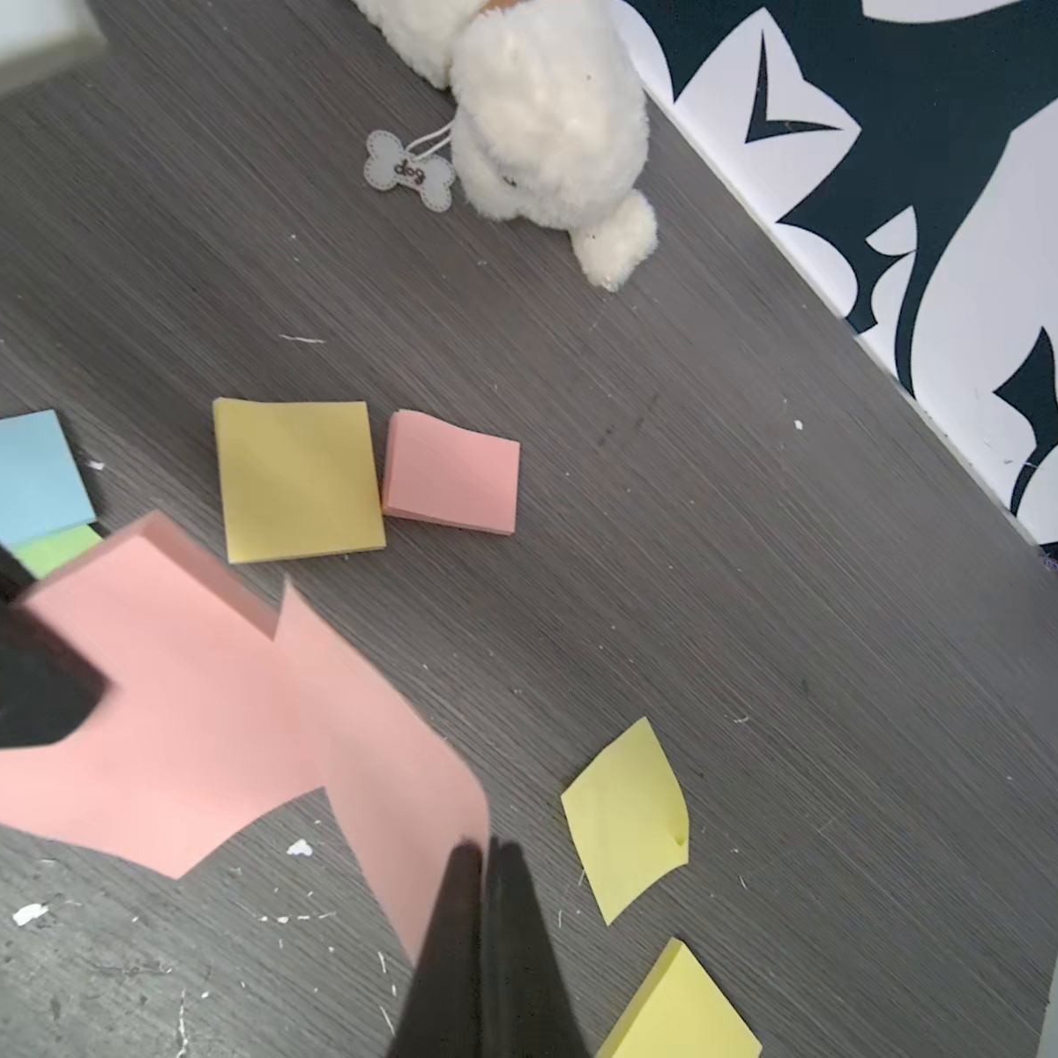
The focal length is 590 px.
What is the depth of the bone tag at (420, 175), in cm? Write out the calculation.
Real size ≈ 5.1 cm
Opposite edges: (368, 155), (452, 187)
Size in the image = √((452 − 368)² + (187 − 155)²) = 90 px
Distance from the camera = focal length × real size ÷ size in the image = 590 × 5.1 ÷ 90 = 33.4 cm
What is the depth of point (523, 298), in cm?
37.6
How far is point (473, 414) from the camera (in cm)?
34.9
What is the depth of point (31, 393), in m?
0.27
